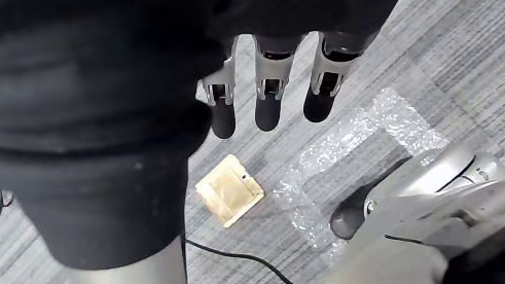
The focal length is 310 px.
### To pick up the brass plate located at 229,190, how wide is it across?
(a) 104 millimetres (b) 194 millimetres
a

